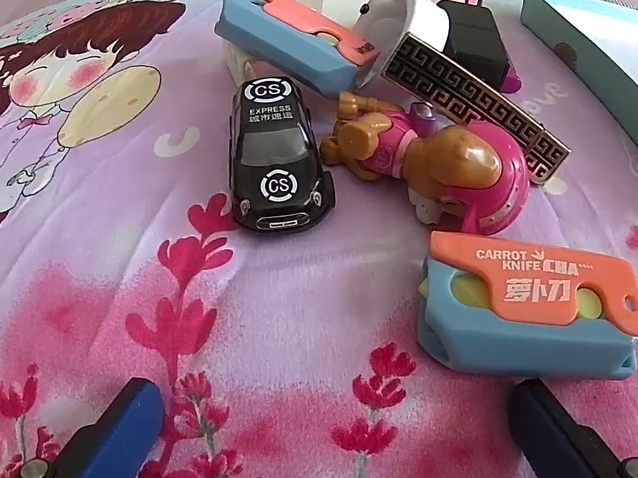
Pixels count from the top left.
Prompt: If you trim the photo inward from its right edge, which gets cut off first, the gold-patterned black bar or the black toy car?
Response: The gold-patterned black bar.

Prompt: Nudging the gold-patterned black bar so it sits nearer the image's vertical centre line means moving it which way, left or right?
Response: Left.

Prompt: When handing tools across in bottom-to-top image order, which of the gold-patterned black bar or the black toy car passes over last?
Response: The gold-patterned black bar.

